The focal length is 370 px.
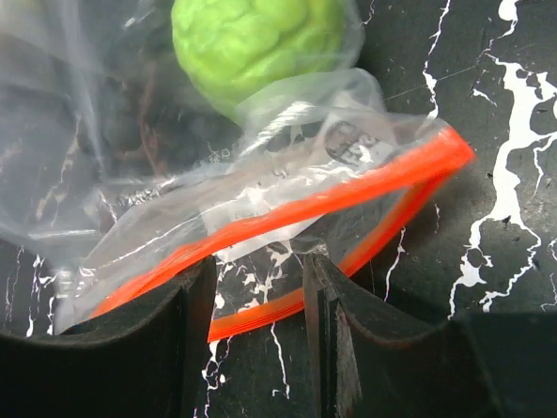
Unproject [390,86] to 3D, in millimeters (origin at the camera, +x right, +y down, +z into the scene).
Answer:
(52, -56, 171)

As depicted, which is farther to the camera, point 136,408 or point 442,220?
point 442,220

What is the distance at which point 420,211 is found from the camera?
6.25 inches

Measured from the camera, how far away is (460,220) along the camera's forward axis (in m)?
0.150

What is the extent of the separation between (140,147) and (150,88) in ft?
0.137

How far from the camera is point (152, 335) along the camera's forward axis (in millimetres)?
80

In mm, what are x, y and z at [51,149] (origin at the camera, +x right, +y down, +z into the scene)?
(-200, -52, 324)

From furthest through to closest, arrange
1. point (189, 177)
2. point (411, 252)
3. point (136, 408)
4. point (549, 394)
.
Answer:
1. point (189, 177)
2. point (411, 252)
3. point (136, 408)
4. point (549, 394)

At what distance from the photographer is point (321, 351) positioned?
0.113 metres

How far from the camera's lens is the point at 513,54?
14.6 cm

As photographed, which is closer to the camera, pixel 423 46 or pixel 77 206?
pixel 423 46

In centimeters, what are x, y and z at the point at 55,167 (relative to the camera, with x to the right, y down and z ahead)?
(-19.5, -3.6, 32.3)

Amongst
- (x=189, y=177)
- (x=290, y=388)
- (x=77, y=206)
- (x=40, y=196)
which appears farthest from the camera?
(x=40, y=196)

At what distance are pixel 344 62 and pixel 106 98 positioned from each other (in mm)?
211

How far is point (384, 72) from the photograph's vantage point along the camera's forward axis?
173mm

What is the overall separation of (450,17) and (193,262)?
0.488 feet

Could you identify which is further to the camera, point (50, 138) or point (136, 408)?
point (50, 138)

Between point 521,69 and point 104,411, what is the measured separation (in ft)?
0.570

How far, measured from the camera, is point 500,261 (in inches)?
5.53

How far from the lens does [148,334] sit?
78mm

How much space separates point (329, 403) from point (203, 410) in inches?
5.47

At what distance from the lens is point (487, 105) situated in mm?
149

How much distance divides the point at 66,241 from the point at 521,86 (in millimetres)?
324
